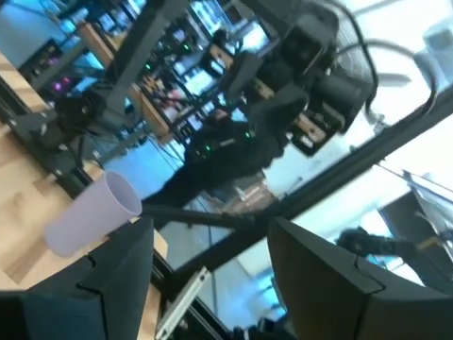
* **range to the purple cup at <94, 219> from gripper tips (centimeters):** 34
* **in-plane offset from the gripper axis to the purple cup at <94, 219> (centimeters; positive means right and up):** [-14, -15]
